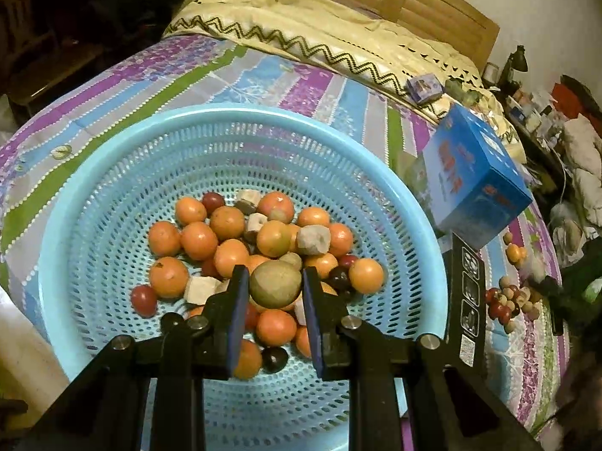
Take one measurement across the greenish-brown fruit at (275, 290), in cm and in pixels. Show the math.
Real size ≈ 2.3 cm
Edges: (275, 260), (275, 309)
Apparent size = 309 - 260 = 49 px
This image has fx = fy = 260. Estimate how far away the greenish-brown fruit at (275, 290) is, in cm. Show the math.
Depth = focal length × real size / apparent size = 260 × 2.3 / 49 = 12.2 cm
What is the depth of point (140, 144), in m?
0.234
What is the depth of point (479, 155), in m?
0.208
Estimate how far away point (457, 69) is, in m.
0.964
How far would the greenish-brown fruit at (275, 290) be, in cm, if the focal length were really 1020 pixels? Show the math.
Depth = focal length × real size / apparent size = 1020 × 2.3 / 49 = 47.9 cm
